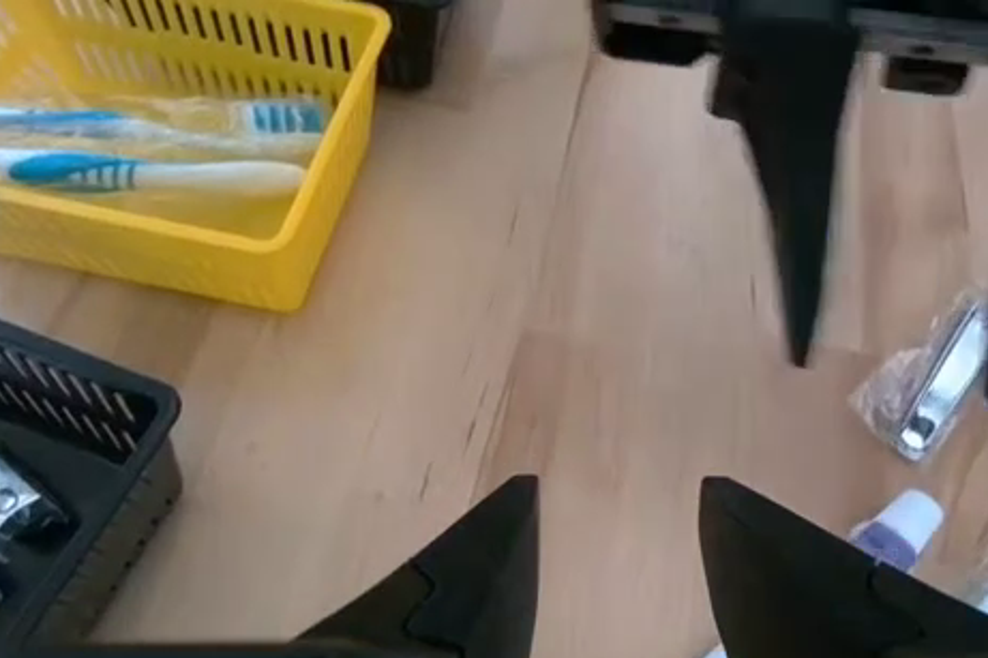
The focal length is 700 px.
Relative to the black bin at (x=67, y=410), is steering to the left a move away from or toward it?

Toward.

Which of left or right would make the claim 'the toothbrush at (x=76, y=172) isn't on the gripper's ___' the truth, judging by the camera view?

Right.

